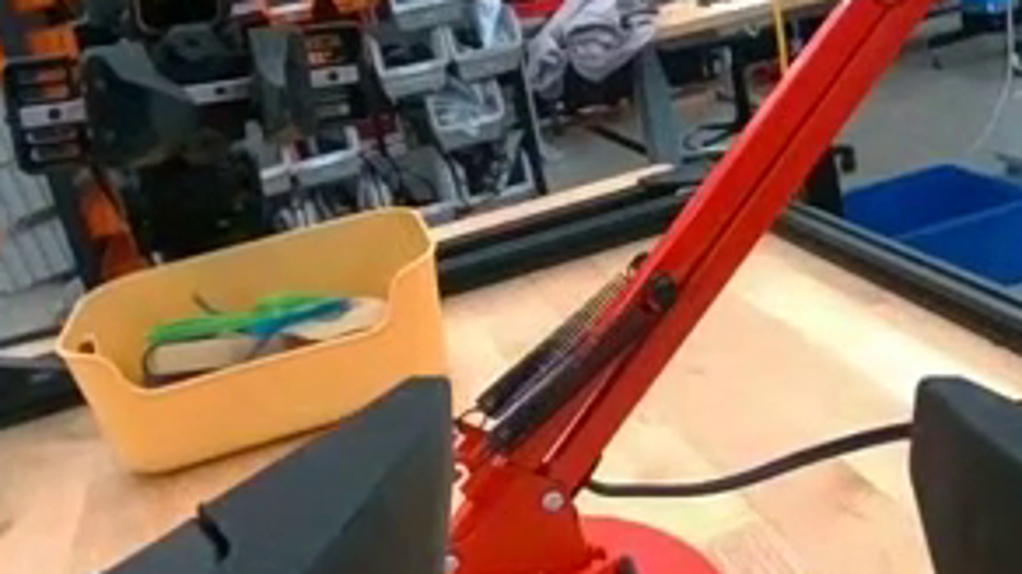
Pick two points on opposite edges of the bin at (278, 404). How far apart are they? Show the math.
True span ≈ 18.6 cm
Opposite edges: (80, 393), (437, 290)
Apparent span = √((437 − 80)² + (393 − 290)²) = 372 px
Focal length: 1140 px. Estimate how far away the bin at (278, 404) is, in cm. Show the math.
Distance = focal length × true span ÷ apparent span = 1140 × 18.6 ÷ 372 = 57.0 cm
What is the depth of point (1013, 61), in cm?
420.6
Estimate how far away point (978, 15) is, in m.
4.582
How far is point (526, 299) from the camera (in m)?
0.738
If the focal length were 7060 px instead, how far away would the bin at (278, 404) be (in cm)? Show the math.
Distance = focal length × true span ÷ apparent span = 7060 × 18.6 ÷ 372 = 353.0 cm
